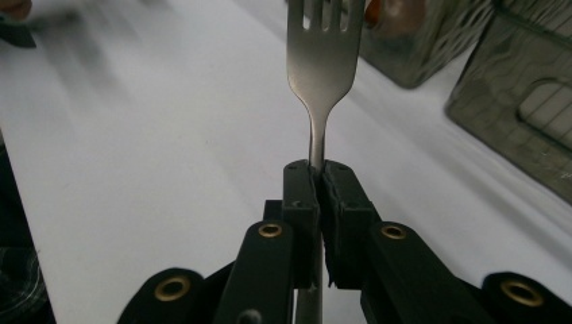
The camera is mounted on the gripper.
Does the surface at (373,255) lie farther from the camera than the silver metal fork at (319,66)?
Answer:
nope
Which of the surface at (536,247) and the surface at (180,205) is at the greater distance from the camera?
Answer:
surface at (180,205)
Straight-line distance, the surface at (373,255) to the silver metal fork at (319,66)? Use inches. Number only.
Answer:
2.4
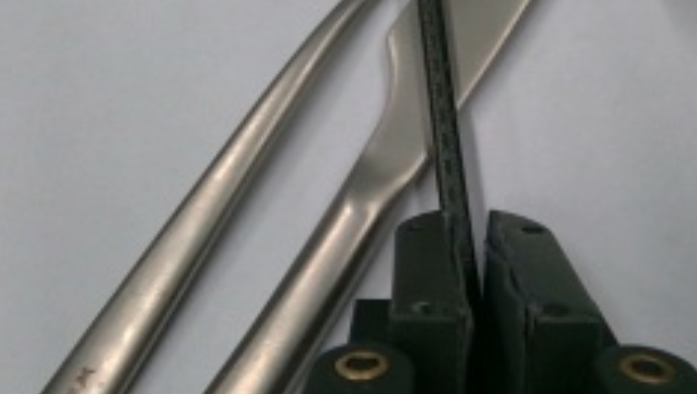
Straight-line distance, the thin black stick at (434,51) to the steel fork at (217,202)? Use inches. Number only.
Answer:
2.0
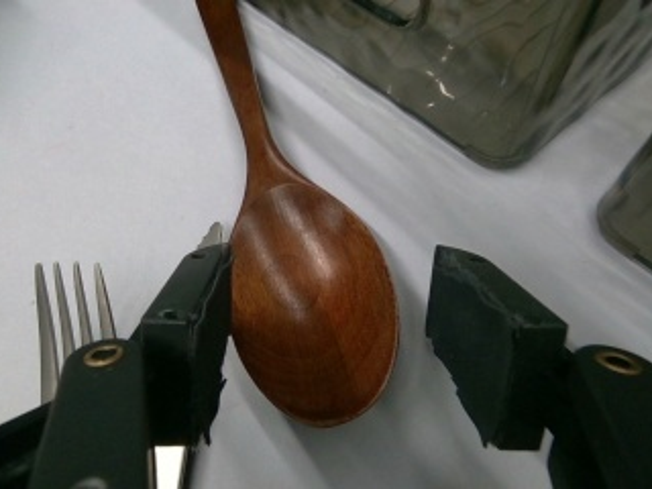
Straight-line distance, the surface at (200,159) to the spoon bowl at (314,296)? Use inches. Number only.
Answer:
3.3
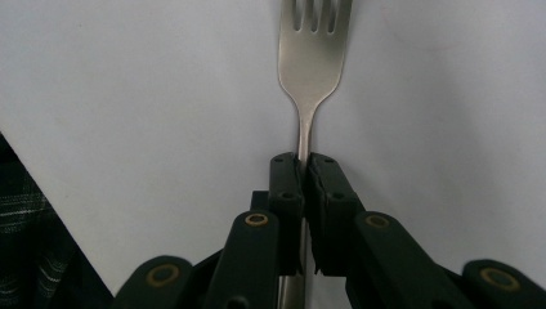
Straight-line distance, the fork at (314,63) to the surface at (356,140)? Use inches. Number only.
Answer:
1.3
